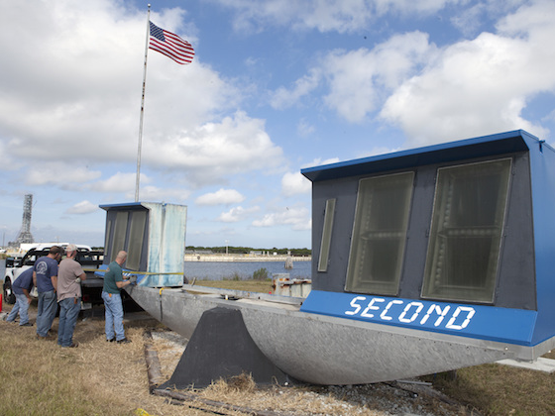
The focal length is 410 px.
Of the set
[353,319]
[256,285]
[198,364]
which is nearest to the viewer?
[353,319]

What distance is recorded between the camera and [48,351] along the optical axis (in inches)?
301

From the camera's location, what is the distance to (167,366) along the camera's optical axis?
24.9 ft

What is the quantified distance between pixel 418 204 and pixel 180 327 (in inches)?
230

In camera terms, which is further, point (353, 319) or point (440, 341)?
point (353, 319)

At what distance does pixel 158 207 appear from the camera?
10.6 meters

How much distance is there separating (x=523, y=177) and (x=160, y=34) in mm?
16173

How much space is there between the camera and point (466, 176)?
4908mm

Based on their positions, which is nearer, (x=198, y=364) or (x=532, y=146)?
(x=532, y=146)

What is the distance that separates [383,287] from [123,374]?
465 centimetres

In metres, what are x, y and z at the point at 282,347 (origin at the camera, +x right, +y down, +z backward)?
(0.08, 2.07, -6.10)

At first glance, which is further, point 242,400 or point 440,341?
point 242,400

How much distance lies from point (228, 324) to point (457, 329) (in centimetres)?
351

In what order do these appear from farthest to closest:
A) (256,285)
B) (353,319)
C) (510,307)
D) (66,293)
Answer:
(256,285), (66,293), (353,319), (510,307)

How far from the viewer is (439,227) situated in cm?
506

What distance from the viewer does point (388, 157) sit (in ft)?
17.7

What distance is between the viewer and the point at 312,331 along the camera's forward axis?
5.62 meters

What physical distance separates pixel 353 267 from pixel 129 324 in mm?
7962

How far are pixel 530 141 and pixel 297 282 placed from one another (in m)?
10.6

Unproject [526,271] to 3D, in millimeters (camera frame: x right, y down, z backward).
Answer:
(2641, 678, -4294)

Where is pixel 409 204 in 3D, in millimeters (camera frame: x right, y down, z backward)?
(1750, -45, -5392)

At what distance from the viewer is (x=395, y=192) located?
5.59 metres

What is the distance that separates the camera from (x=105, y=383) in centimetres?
633
